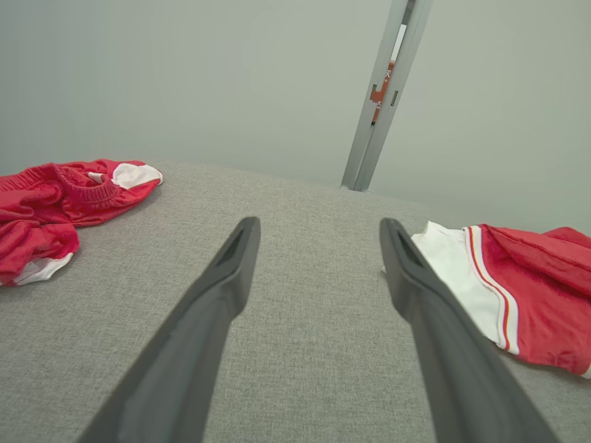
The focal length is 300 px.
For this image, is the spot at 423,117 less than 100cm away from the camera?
Yes.
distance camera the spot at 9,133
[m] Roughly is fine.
0.73
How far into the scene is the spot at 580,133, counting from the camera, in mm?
703
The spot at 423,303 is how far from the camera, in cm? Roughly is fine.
7
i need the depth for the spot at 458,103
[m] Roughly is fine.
0.68
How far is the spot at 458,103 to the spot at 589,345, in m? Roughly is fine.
0.61
